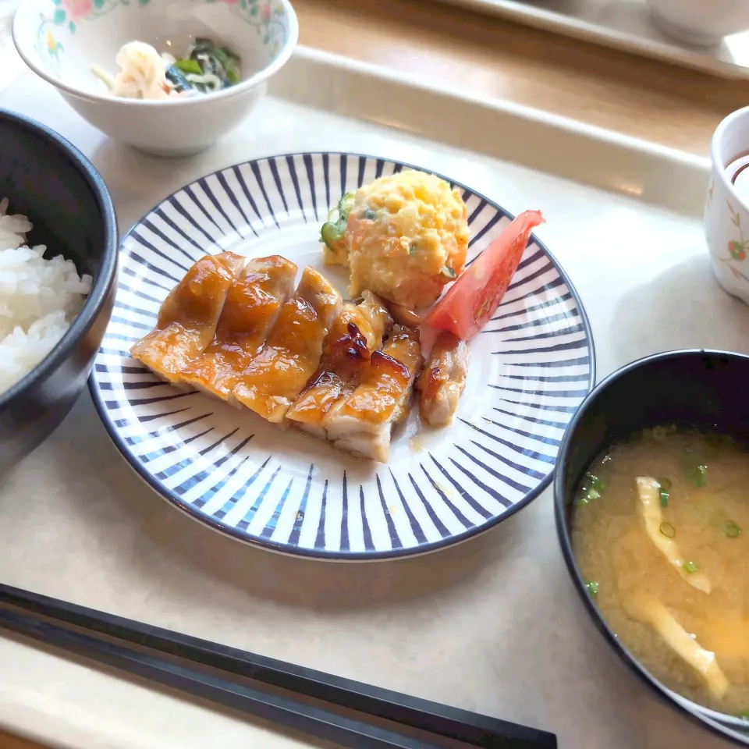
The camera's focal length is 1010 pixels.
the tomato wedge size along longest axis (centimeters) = 6.9
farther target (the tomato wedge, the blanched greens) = blanched greens
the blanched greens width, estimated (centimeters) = 3.9
